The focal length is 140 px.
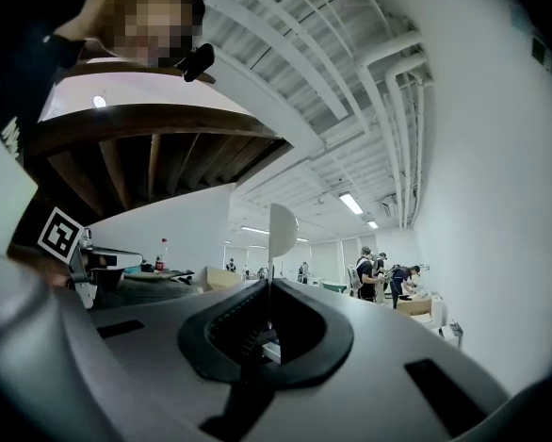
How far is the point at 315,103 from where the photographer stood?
1.100 metres

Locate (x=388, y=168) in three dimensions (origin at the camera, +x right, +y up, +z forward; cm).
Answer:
(174.7, 78.7, 177.6)

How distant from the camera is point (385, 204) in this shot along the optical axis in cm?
286.0

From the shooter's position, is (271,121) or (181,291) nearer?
(181,291)

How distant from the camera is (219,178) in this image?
1.980 meters

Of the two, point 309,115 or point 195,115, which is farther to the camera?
point 309,115

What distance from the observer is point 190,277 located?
0.729 meters

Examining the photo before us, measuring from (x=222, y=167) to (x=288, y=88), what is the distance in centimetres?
107.5

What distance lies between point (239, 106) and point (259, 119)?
0.668 ft

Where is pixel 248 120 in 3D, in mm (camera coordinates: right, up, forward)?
(-221, 803, 964)

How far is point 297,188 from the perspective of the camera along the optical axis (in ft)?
8.906

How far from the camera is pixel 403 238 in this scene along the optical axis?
381.8cm

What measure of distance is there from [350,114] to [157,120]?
1466 mm

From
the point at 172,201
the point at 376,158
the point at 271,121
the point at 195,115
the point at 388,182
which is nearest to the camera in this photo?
the point at 195,115

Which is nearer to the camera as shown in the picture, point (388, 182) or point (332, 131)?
point (332, 131)

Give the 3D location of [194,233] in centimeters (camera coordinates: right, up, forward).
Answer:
(-107.3, -17.3, 171.9)

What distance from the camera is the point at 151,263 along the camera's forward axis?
1.261 meters

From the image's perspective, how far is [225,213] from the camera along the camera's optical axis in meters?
2.145

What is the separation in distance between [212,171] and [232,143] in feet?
1.763

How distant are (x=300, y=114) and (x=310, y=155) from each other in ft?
1.532

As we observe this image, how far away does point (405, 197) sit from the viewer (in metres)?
2.275

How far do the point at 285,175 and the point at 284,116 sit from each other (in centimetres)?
130.1

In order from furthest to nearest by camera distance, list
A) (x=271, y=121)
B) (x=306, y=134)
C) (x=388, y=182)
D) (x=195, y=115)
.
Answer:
1. (x=388, y=182)
2. (x=306, y=134)
3. (x=271, y=121)
4. (x=195, y=115)
